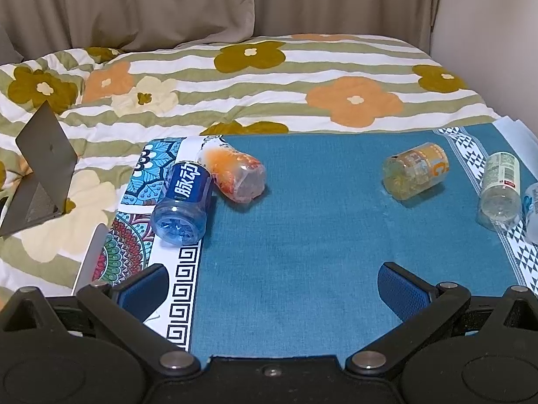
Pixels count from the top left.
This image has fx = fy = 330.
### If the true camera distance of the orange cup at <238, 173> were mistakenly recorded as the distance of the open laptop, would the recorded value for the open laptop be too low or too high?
too low

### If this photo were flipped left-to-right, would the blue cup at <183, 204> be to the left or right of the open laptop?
left

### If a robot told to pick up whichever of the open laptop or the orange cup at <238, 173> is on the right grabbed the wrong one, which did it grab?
the open laptop

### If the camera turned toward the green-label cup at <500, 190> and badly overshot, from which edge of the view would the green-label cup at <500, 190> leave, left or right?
left

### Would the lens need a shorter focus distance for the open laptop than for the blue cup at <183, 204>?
no

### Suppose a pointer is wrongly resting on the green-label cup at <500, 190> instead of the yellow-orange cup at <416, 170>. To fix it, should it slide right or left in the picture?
left

